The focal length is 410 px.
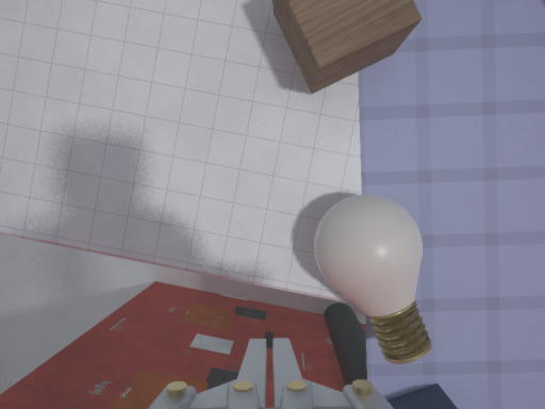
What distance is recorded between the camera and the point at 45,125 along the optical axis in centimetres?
23.9

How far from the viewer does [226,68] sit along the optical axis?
235 mm

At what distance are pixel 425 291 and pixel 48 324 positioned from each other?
1199mm

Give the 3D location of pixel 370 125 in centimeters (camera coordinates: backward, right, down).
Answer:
(-23.4, 5.6, -4.5)

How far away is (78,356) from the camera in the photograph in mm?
648

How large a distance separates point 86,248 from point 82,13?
0.445ft

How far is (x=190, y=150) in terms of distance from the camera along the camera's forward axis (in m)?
0.24

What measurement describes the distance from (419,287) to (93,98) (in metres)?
0.22

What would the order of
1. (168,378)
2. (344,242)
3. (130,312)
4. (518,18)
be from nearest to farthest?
1. (344,242)
2. (518,18)
3. (168,378)
4. (130,312)

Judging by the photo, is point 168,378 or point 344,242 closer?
point 344,242

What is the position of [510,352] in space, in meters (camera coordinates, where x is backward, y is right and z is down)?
(-0.237, 0.137, 0.085)

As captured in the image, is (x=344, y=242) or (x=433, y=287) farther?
(x=433, y=287)

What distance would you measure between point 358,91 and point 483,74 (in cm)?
7.1

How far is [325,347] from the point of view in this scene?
88.8 cm

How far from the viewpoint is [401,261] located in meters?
0.19

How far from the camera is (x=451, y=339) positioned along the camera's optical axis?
0.24 meters

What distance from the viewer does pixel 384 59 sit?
23.2cm
